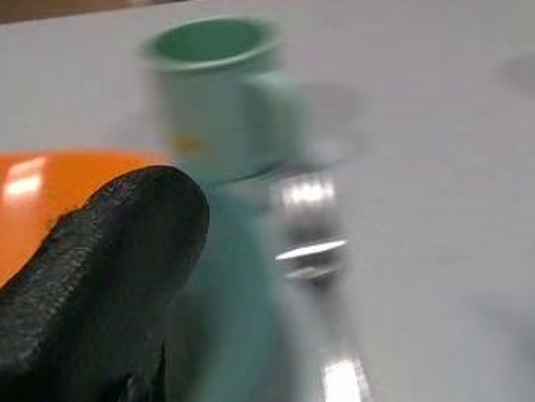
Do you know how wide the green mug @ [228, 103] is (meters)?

0.075 m

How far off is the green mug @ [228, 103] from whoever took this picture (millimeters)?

338 mm

